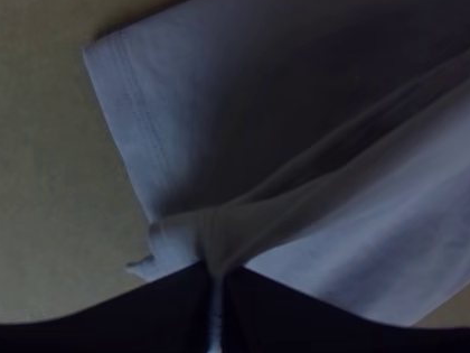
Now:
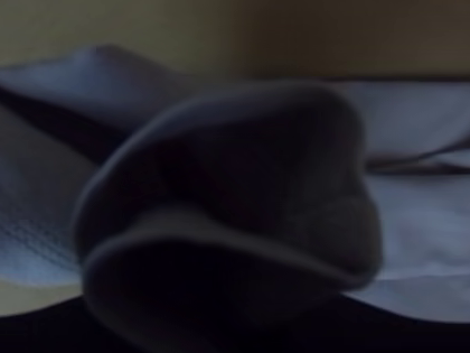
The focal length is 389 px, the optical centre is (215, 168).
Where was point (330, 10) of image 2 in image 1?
out of view
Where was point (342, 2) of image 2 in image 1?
out of view
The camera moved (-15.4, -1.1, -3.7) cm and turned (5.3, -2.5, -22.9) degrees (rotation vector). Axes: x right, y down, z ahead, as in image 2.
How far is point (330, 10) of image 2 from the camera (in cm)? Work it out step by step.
In image 1: out of view, so can't triangulate
Estimated depth ≈ 22.0 cm
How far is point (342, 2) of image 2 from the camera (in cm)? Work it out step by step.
In image 1: out of view, so can't triangulate
Estimated depth ≈ 22.1 cm
